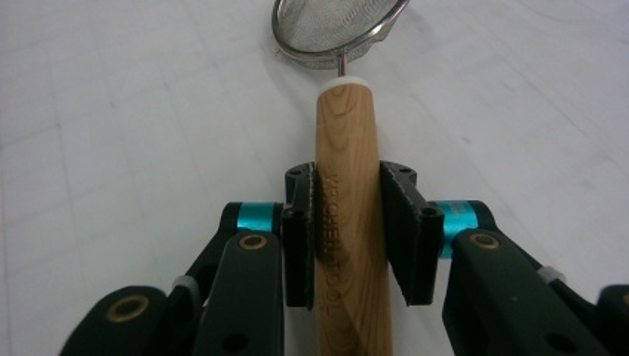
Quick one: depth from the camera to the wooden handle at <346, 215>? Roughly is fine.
It's roughly 85mm from the lens.
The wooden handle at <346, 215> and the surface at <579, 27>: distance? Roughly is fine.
About 159mm, straight-line.
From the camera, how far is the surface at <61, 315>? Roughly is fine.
105mm.
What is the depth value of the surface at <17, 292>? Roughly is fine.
109mm, roughly.
